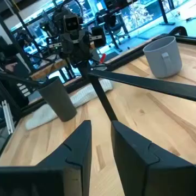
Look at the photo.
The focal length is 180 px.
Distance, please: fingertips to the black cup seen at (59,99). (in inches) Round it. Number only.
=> 17
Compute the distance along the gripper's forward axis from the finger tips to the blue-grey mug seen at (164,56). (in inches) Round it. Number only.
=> 14
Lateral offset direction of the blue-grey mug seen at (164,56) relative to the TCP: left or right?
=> right
